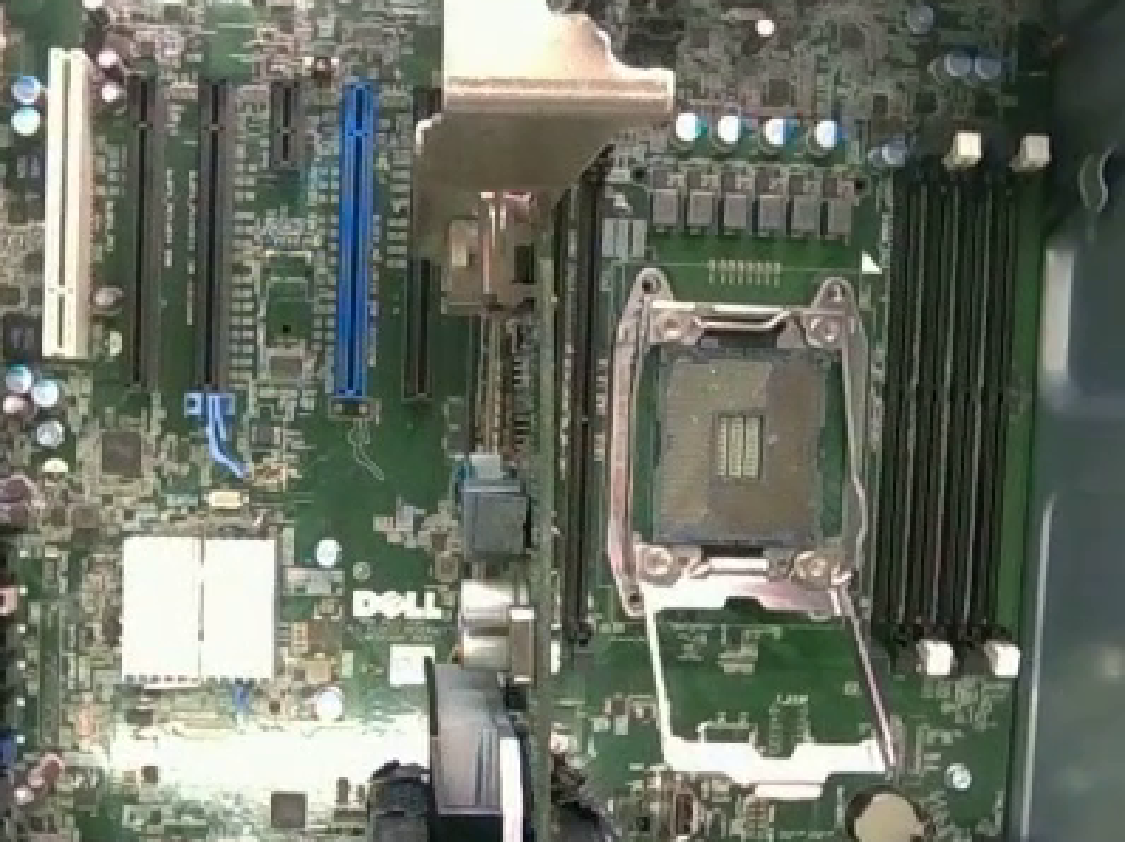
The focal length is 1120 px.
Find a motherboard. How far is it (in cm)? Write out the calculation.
Location: (281, 419)
Endpoints: (5, 388), (1028, 418)
Span in the image = sqrt((1028 - 5)^2 + (418 - 388)^2) = 1023 px
Actual span ≈ 30.2 cm
Depth = focal length * actual span / span in the image = 1120 * 30.2 / 1023 = 33.1 cm
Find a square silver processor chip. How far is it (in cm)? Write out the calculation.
Location: (741, 416)
Endpoints: (737, 546), (745, 348)
Span in the image = sqrt((745 - 737)^2 + (546 - 348)^2) = 198 px
Actual span ≈ 5.9 cm
Depth = focal length * actual span / span in the image = 1120 * 5.9 / 198 = 33.4 cm
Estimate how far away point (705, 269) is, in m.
0.329
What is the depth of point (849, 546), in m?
0.333
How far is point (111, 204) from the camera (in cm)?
32.3
